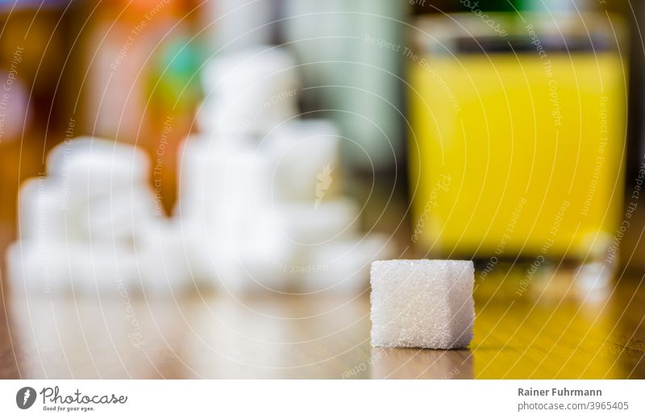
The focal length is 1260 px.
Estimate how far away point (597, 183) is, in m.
0.367
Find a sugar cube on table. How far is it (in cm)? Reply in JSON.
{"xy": [422, 303], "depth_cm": 26.1}
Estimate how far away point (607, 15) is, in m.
0.359
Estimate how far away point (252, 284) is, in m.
0.349
